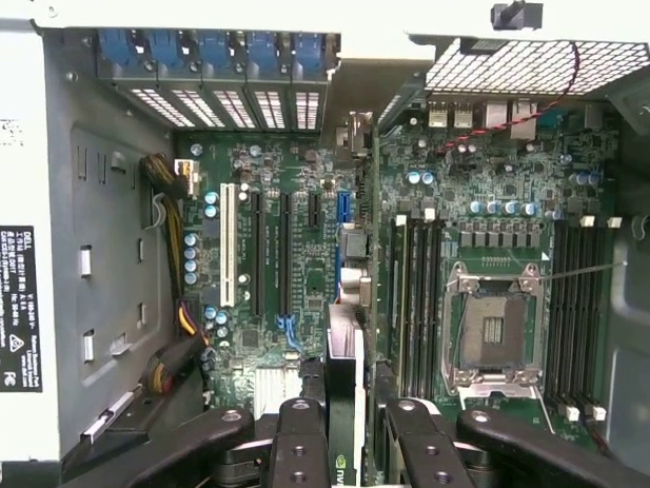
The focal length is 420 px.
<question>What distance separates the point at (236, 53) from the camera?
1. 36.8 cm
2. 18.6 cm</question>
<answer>2</answer>
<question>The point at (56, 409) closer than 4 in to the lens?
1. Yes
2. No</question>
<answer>2</answer>
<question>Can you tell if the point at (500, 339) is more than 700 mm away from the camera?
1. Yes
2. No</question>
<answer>2</answer>
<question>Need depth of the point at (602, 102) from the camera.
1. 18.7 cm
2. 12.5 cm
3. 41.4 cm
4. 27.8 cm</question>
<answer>4</answer>
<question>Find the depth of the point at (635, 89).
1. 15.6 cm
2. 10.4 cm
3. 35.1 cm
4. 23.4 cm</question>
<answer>4</answer>
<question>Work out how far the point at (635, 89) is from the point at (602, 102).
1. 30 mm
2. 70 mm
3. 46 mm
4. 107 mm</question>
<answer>3</answer>
